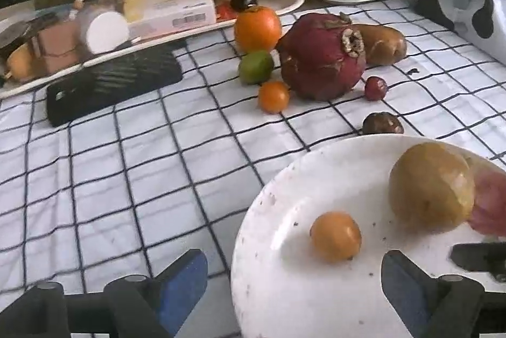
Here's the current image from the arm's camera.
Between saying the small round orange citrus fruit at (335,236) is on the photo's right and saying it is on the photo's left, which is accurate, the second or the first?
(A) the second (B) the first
B
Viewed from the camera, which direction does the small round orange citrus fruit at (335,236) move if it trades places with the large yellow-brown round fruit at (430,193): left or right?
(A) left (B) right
B
